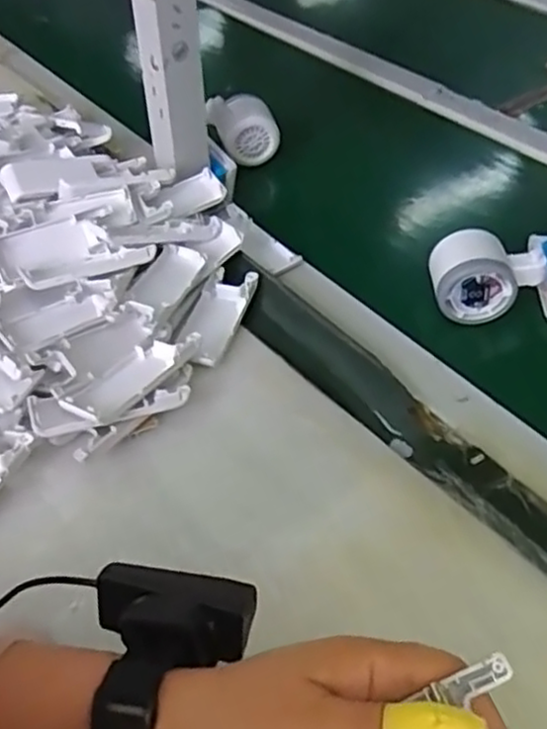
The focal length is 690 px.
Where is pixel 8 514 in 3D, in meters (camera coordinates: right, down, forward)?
(-0.166, 0.094, 0.424)

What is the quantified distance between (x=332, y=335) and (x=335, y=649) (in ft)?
0.92

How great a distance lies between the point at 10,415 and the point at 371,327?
26.7cm

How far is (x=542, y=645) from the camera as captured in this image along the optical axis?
0.37 meters

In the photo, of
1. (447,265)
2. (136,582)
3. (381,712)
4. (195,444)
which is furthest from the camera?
(447,265)

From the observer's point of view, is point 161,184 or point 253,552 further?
point 161,184

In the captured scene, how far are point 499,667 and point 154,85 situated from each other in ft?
1.69

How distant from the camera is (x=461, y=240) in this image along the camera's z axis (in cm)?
53.9

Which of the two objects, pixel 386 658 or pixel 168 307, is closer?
pixel 386 658

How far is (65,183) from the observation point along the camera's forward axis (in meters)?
0.57

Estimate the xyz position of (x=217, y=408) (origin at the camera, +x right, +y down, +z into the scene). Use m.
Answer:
(-0.040, 0.031, 0.488)

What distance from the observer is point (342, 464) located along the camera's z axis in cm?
45.1

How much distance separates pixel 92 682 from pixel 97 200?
0.41 meters

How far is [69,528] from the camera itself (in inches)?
16.53

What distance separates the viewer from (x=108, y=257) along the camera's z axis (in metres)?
0.55

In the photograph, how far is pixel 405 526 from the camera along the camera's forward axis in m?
0.41

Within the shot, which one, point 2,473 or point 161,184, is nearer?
point 2,473

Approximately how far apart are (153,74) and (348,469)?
37.3 cm

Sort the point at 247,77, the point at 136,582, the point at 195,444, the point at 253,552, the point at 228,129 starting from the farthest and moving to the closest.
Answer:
1. the point at 247,77
2. the point at 228,129
3. the point at 195,444
4. the point at 253,552
5. the point at 136,582

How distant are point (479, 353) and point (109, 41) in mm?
981

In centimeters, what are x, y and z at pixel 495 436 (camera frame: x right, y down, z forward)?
(14.8, 4.8, 47.1)

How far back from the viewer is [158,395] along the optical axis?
45.8 centimetres

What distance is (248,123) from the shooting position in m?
0.68
